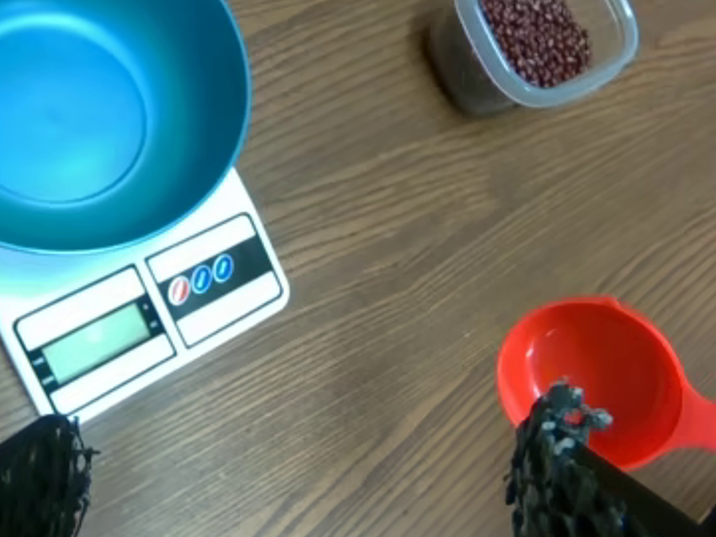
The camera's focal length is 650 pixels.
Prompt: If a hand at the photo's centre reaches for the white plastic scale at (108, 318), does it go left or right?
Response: left

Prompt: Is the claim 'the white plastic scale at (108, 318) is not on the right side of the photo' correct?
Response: yes

